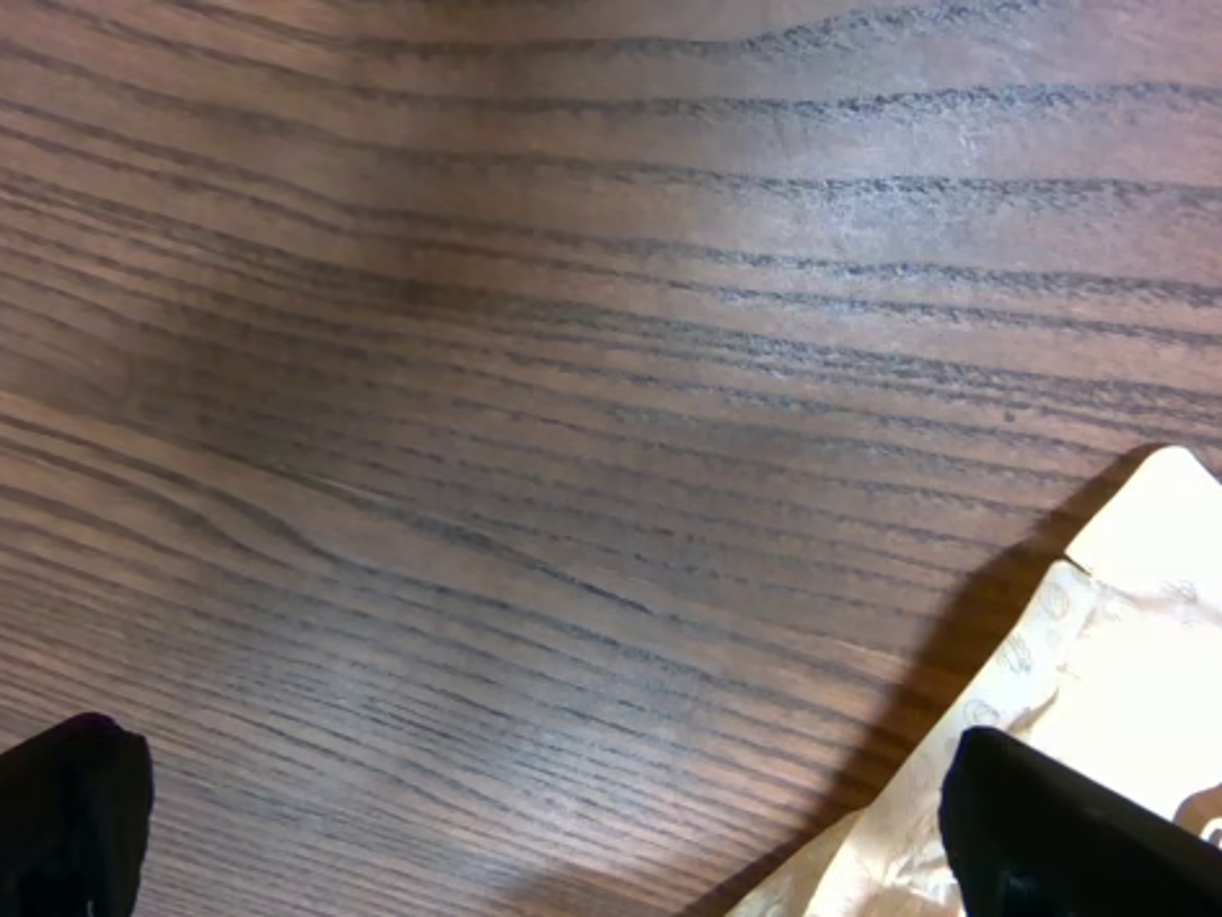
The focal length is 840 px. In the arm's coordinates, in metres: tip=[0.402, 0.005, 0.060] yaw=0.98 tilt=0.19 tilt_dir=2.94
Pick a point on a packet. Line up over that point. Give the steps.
Packet: pixel (1145, 669)
Spot straight below the gripper: (557, 550)
Error right in the picture ~ 0.111 m
Error up in the picture ~ -0.020 m
Picture right, in the arm's axes = (cos(yaw), sin(yaw)) = (cos(0.98), sin(0.98)) = (0.557, 0.830)
Picture up, in the arm's axes = (-sin(yaw), cos(yaw)) = (-0.830, 0.557)
Move = error right * picture right + error up * picture up = 0.111 * (0.557, 0.830) + (-0.020) * (-0.830, 0.557) = (0.078, 0.081) m
Goal = tip + move = (0.402, 0.005) + (0.078, 0.081) = (0.480, 0.086) m
Distance to move = sqrt(0.078**2 + 0.081**2) = 0.112 m
Lined up before the move (within 0.02 m)? 0.112 >= 0.02, so no
